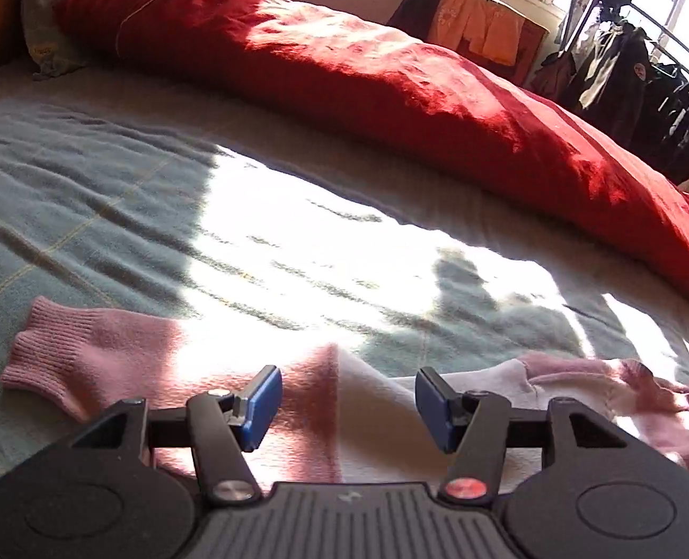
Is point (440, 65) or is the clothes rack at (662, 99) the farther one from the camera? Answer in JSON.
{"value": "clothes rack at (662, 99)"}
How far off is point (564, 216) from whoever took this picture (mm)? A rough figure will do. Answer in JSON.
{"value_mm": 582}
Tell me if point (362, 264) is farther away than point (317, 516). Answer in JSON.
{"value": true}
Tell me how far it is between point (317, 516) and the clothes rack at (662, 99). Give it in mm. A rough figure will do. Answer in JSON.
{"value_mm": 2370}
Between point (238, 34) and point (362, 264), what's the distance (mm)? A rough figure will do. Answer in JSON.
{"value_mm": 454}
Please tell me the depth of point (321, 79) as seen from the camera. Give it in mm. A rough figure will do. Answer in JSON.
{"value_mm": 534}
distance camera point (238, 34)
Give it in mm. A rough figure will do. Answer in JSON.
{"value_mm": 535}
